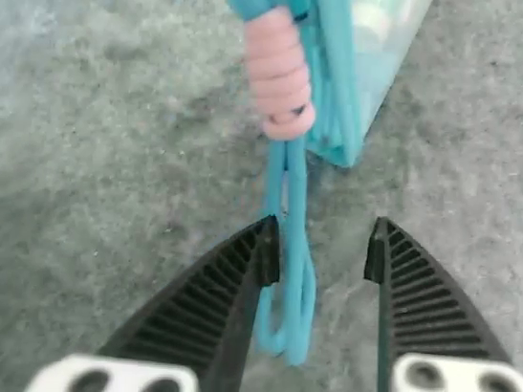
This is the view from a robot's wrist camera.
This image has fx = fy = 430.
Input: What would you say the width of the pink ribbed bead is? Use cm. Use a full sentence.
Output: The width across the pink ribbed bead works out to 1.6 cm.
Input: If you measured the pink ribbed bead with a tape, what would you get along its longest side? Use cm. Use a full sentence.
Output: The longest visible dimension of the pink ribbed bead is 3.5 cm.
